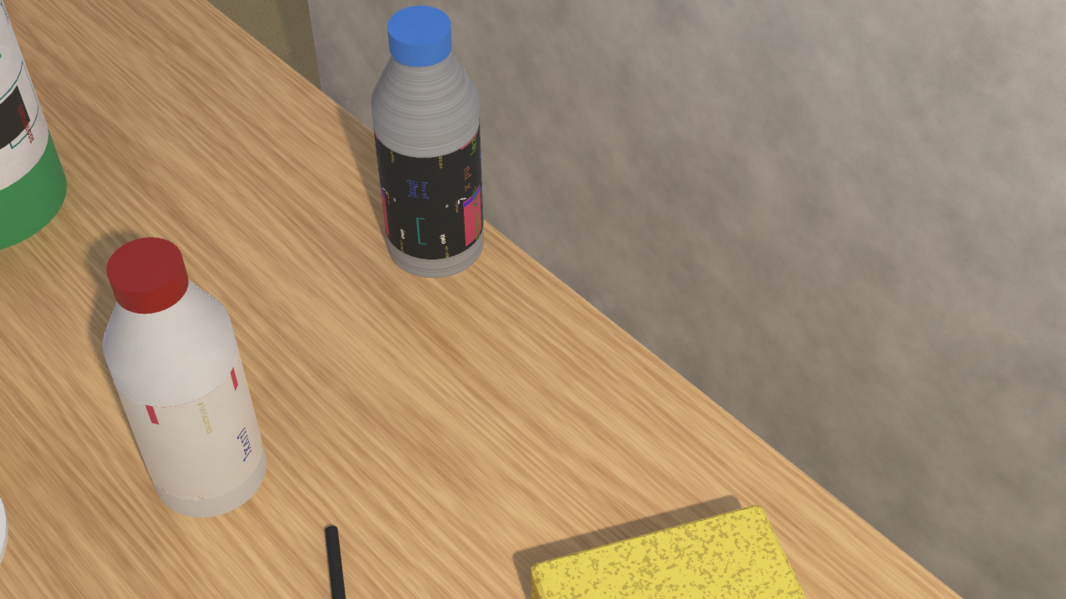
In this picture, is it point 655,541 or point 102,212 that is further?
point 102,212

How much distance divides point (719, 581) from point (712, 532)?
24mm

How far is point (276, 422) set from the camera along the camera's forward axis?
672 millimetres

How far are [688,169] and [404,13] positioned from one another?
0.482m

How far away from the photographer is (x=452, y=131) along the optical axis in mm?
660

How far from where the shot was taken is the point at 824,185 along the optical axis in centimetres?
97.5

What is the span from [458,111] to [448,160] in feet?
0.087

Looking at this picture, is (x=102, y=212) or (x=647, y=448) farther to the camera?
(x=102, y=212)

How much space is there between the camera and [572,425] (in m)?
0.671

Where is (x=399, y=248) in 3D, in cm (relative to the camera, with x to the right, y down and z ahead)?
(-7.2, -2.7, 72.7)

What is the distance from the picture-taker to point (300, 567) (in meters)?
0.619

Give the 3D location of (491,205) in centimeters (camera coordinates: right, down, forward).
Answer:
(-4.2, -9.6, 137.0)

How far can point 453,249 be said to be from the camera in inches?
28.39

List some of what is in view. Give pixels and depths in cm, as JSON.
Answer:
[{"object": "bottle", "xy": [428, 148], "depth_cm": 66.3}]

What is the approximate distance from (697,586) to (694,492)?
0.260 feet

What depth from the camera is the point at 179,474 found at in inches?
23.97

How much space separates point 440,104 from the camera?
0.652 m

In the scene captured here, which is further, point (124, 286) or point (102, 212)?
point (102, 212)
